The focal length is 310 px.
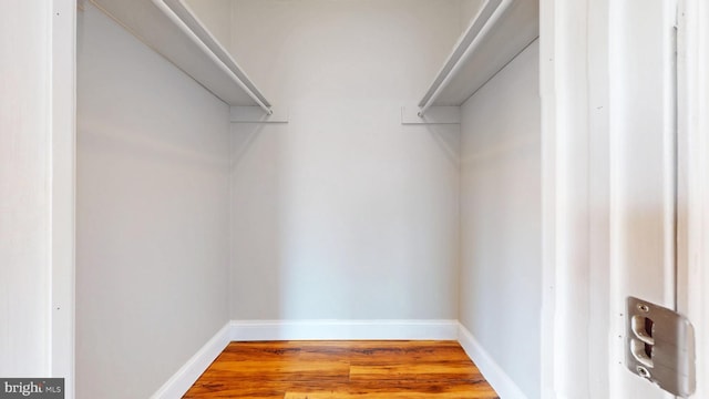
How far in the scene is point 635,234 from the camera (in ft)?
1.04

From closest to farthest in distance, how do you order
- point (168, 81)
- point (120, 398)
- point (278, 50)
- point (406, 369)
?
1. point (120, 398)
2. point (168, 81)
3. point (406, 369)
4. point (278, 50)

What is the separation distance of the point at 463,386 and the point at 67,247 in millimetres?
1796

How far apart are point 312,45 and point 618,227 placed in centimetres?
221

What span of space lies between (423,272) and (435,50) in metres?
1.55

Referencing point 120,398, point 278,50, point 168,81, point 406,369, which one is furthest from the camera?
point 278,50

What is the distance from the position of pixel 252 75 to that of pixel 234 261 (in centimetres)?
129

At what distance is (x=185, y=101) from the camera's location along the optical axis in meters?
1.61

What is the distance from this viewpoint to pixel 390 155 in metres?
2.17

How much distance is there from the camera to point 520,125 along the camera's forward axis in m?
1.40

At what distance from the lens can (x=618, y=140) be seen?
32cm

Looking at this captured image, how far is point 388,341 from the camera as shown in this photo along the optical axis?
83.8 inches

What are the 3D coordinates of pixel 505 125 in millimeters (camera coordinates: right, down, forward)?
(747, -364, 1529)

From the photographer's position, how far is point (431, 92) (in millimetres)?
1834

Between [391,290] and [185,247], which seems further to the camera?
[391,290]

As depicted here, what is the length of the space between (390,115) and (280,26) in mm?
983

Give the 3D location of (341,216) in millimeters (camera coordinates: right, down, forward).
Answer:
(-89, 120, 2172)

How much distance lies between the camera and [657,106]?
29 centimetres

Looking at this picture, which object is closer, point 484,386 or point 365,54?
point 484,386

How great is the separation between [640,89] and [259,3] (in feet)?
7.94

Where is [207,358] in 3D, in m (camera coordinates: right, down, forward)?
(-0.86, 0.93, 1.82)

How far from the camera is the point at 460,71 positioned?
60.7 inches

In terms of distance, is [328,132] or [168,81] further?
[328,132]
